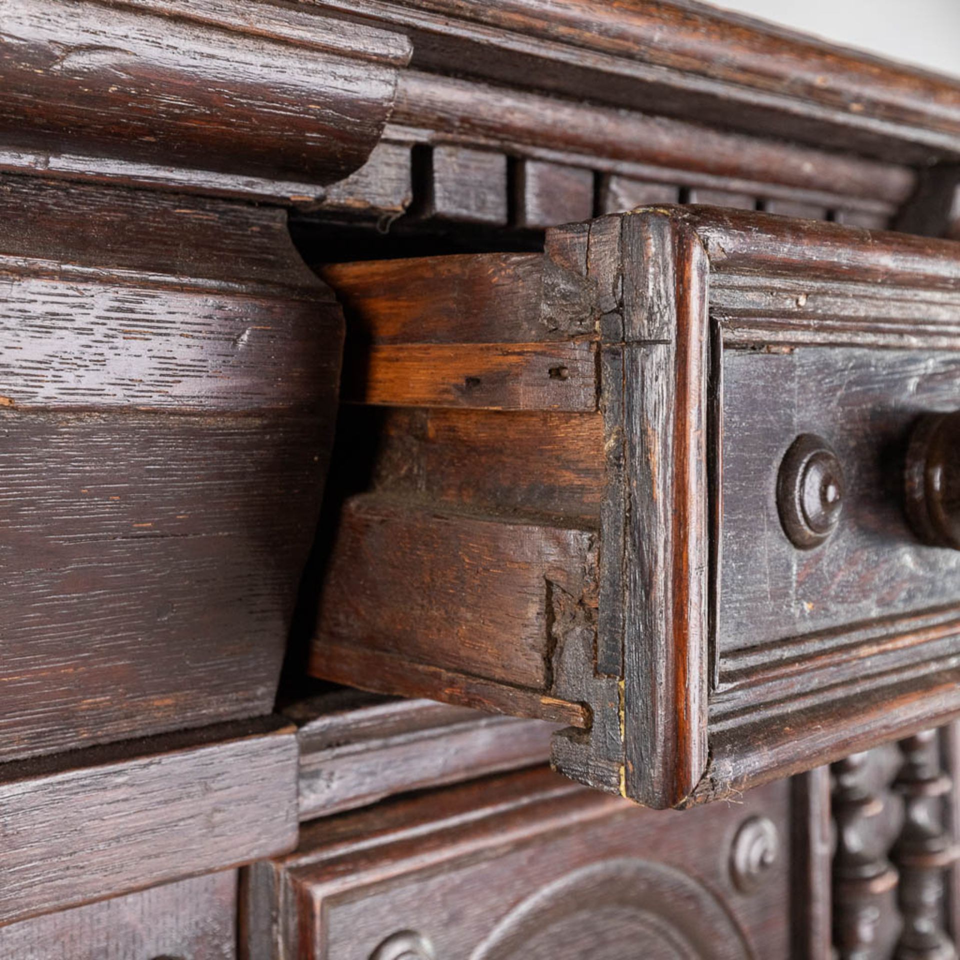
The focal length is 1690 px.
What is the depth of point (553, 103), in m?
0.546
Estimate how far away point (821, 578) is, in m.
0.495
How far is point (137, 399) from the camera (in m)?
0.468
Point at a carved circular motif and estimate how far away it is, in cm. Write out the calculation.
Pixel: (809, 492)
Edge pixels: (807, 549), (811, 433)
Span in pixels = sqrt((811 - 807)^2 + (549 - 433)^2) = 116 px
True span: about 3.3 cm
Depth = focal length * true span / span in pixels = 1690 * 3.3 / 116 = 48.1 cm
